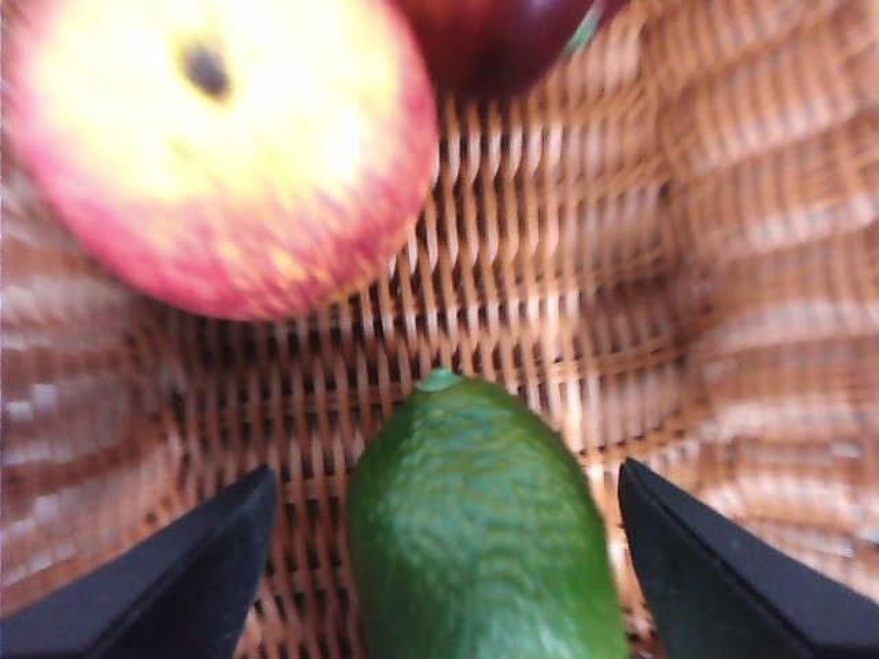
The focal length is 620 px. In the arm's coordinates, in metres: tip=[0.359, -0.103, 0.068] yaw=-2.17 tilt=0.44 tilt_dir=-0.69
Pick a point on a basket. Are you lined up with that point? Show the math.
Basket: at (577, 316)
Going straight down, the gripper lands at: (454, 480)
Gap right in the image ≈ 0.035 m
Gap up in the image ≈ 0.036 m
Image right, in the arm's axes = (cos(yaw), sin(yaw)) = (cos(-2.17), sin(-2.17)) = (-0.564, -0.826)
Image up, in the arm's axes = (-sin(yaw), cos(yaw)) = (0.826, -0.564)
Move = gap right × image right + gap up × image up = 0.035 × (-0.564, -0.826) + 0.036 × (0.826, -0.564) = (0.010, -0.049) m
New position = tip + move = (0.359, -0.103) + (0.010, -0.049) = (0.369, -0.152) m
Length of the move = √(0.010² + (-0.049)²) = 0.050 m
Lined up (within 0.02 m)? 0.050 ≥ 0.02, so no
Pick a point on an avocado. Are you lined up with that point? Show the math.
Avocado: at (474, 537)
Going straight down, the gripper lands at: (454, 480)
Gap right in the image ≈ 0.003 m
Gap up in the image ≈ -0.008 m
Image right, in the arm's axes = (cos(yaw), sin(yaw)) = (cos(-2.17), sin(-2.17)) = (-0.564, -0.826)
Image up, in the arm's axes = (-sin(yaw), cos(yaw)) = (0.826, -0.564)
Move = gap right × image right + gap up × image up = 0.003 × (-0.564, -0.826) + (-0.008) × (0.826, -0.564) = (-0.008, 0.002) m
New position = tip + move = (0.359, -0.103) + (-0.008, 0.002) = (0.351, -0.101) m
Length of the move = √((-0.008)² + 0.002²) = 0.008 m
Lined up (within 0.02 m)? 0.008 < 0.02, so yes
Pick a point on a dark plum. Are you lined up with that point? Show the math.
Dark plum: at (495, 33)
Going straight down, the gripper lands at: (454, 480)
Gap right in the image ≈ 0.008 m
Gap up in the image ≈ 0.087 m
Image right, in the arm's axes = (cos(yaw), sin(yaw)) = (cos(-2.17), sin(-2.17)) = (-0.564, -0.826)
Image up, in the arm's axes = (-sin(yaw), cos(yaw)) = (0.826, -0.564)
Move = gap right × image right + gap up × image up = 0.008 × (-0.564, -0.826) + 0.087 × (0.826, -0.564) = (0.067, -0.056) m
New position = tip + move = (0.359, -0.103) + (0.067, -0.056) = (0.426, -0.159) m
Length of the move = √(0.067² + (-0.056)²) = 0.087 m
Lined up (within 0.02 m)? 0.087 ≥ 0.02, so no
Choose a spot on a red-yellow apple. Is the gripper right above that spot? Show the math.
Red-yellow apple: at (221, 153)
Going straight down, the gripper lands at: (454, 480)
Gap right in the image ≈ -0.036 m
Gap up in the image ≈ 0.054 m
Image right, in the arm's axes = (cos(yaw), sin(yaw)) = (cos(-2.17), sin(-2.17)) = (-0.564, -0.826)
Image up, in the arm's axes = (-sin(yaw), cos(yaw)) = (0.826, -0.564)
Move = gap right × image right + gap up × image up = -0.036 × (-0.564, -0.826) + 0.054 × (0.826, -0.564) = (0.065, -0.001) m
New position = tip + move = (0.359, -0.103) + (0.065, -0.001) = (0.424, -0.104) m
Length of the move = √(0.065² + (-0.001)²) = 0.065 m
Lined up (within 0.02 m)? 0.065 ≥ 0.02, so no
